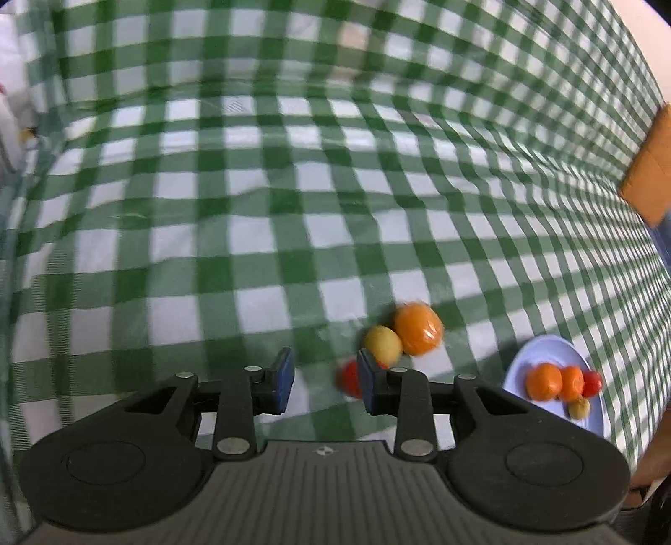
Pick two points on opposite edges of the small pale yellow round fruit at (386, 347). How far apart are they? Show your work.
Actual size ≈ 2.9 cm
Edge pixels: (369, 330), (398, 359)
Size in the image = √((398 − 369)² + (359 − 330)²) = 41 px
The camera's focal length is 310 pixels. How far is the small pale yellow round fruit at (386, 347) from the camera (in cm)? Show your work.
Depth = focal length × actual size ÷ size in the image = 310 × 2.9 ÷ 41 = 21.9 cm
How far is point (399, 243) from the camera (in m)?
0.266
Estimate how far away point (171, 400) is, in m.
0.074
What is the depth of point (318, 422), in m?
0.186
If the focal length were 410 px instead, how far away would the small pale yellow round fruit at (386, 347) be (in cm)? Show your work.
Depth = focal length × actual size ÷ size in the image = 410 × 2.9 ÷ 41 = 29.0 cm
